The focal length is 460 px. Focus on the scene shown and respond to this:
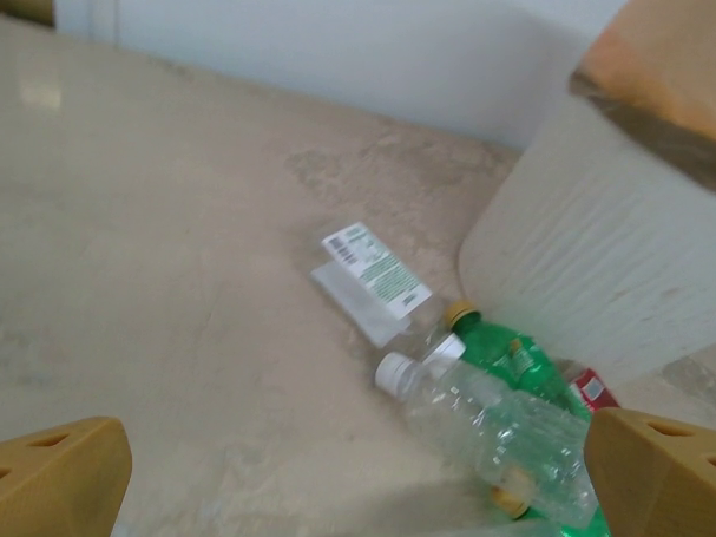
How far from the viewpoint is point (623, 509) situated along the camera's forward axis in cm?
8.1

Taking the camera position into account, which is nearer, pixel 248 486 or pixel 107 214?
pixel 248 486

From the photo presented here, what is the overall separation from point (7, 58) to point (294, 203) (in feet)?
1.01

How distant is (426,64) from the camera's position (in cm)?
61.0

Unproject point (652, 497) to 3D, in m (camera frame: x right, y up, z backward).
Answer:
(0.047, -0.036, -0.073)

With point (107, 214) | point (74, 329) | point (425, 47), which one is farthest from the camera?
point (425, 47)

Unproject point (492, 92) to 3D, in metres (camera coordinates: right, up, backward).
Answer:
(0.192, 0.251, -0.656)

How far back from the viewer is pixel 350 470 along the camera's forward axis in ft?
1.04

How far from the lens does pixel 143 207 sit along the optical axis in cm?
38.6

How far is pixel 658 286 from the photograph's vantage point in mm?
324

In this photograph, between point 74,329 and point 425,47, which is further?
point 425,47

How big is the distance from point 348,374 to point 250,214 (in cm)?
17.6

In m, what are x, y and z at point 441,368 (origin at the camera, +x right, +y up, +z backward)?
(0.061, -0.073, -0.335)

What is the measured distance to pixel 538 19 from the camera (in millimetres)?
582

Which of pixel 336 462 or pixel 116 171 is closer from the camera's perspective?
pixel 336 462

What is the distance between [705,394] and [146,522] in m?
0.58

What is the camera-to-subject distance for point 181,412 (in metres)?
0.30

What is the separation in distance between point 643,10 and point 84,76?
493 mm

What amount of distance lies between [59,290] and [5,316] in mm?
35

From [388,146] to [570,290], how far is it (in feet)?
1.03

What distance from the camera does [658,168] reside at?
289mm

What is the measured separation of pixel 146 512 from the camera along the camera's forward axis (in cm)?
25.6

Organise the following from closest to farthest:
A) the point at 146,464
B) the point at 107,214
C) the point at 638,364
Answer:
1. the point at 146,464
2. the point at 107,214
3. the point at 638,364
